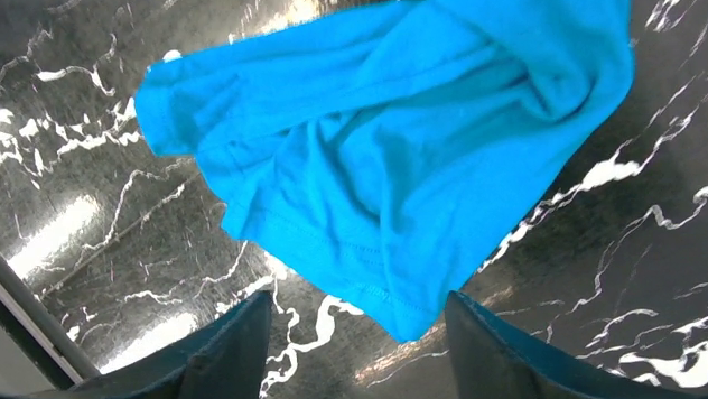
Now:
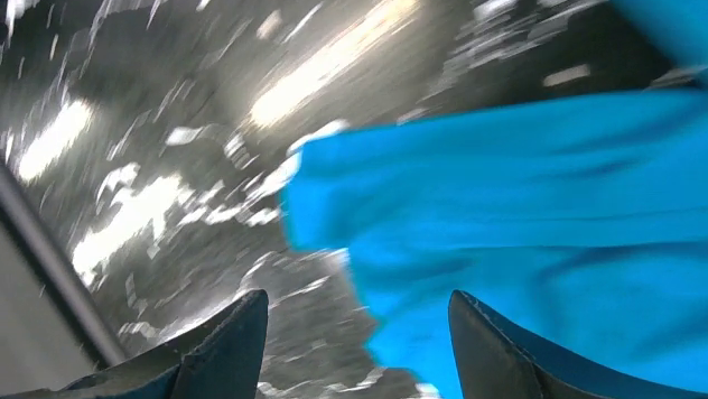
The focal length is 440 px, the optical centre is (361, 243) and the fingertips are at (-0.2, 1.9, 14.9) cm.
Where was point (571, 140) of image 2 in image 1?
[341, 40]
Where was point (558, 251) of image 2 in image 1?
[339, 120]
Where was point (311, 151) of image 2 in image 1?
[159, 73]
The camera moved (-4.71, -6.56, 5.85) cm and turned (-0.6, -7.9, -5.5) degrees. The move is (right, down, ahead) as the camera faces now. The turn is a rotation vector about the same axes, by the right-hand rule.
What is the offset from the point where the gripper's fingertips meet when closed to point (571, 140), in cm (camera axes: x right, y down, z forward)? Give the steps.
Same point in image 1: (341, 40)
Lens distortion: small
With the camera's turn undone = (341, 40) rotated by (0.6, 7.9, 5.5) degrees = (422, 35)
Disparity in x = 422 - 571 = -149 px
Pixels from centre = 422 - 361 = 61 px
Depth = (focal length * move right - pixels from centre * move ahead) / disparity = (440 * (-4.71) - 61 * 5.85) / (-149) = (-2072.4 - 356.85) / (-149) = -2429.25 / (-149) = 16.3 cm
Right of the camera = (x - centre x) * depth / focal length = (571 - 361) * 16.3 / 440 = 7.8 cm
Down from the camera = (y - centre y) * depth / focal length = (140 - 243) * 16.3 / 440 = -3.8 cm
Offset = (right, down, depth) - fingertips = (7.8, -3.8, 16.3) - (-0.2, 1.9, 14.9) = (8.0, -5.7, 1.4) cm
If I closed now, would that point be between the fingertips? no
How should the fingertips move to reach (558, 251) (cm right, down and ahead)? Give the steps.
Same point in image 1: (339, 120)
Lens distortion: small
With the camera's turn undone = (339, 120) rotated by (0.6, 7.9, 5.5) degrees = (412, 116)
Disparity in x = 412 - 558 = -146 px
Pixels from centre = 412 - 361 = 51 px
Depth = (focal length * move right - pixels from centre * move ahead) / disparity = (440 * (-4.71) - 51 * 5.85) / (-146) = (-2072.4 - 298.35) / (-146) = -2370.75 / (-146) = 16.2 cm
Right of the camera = (x - centre x) * depth / focal length = (558 - 361) * 16.2 / 440 = 7.3 cm
Down from the camera = (y - centre y) * depth / focal length = (251 - 243) * 16.2 / 440 = 0.3 cm
Offset = (right, down, depth) - fingertips = (7.3, 0.3, 16.2) - (-0.2, 1.9, 14.9) = (7.5, -1.6, 1.3) cm
If I closed now, would that point be between the fingertips? no
